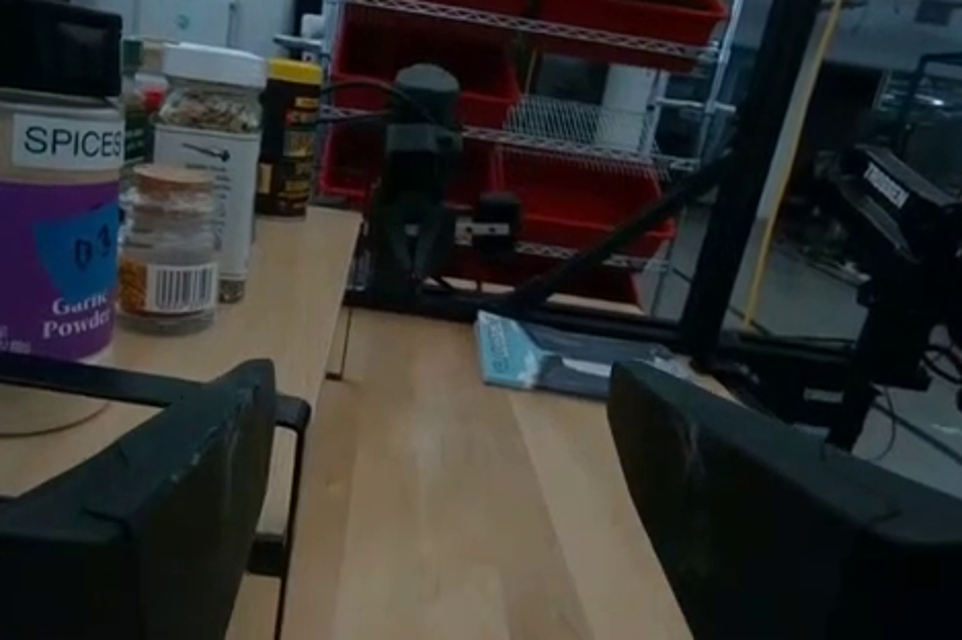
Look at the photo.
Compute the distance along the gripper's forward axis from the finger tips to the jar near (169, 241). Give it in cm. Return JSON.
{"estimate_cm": 14}
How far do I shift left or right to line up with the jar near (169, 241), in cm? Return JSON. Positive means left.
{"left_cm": 9}
